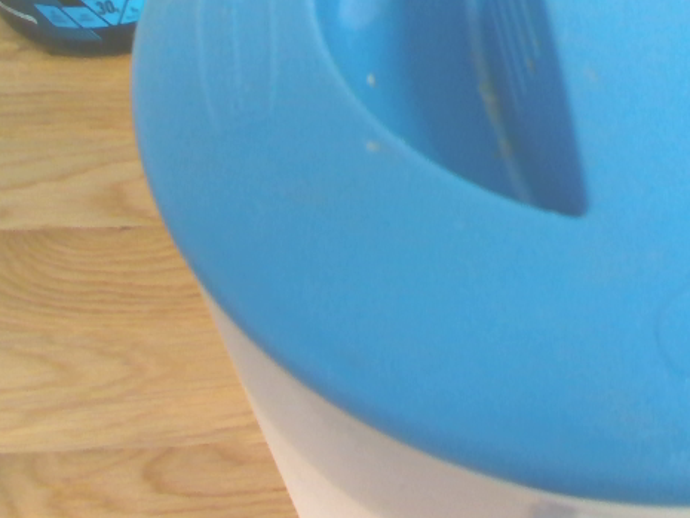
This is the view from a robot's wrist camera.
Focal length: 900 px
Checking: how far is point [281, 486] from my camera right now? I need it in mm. 327 millimetres
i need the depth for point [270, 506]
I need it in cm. 32.3 centimetres
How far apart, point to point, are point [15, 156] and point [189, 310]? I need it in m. 0.115 metres
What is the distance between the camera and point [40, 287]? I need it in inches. 14.7 inches
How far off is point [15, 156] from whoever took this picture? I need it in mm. 407 millimetres
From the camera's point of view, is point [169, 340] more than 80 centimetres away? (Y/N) N
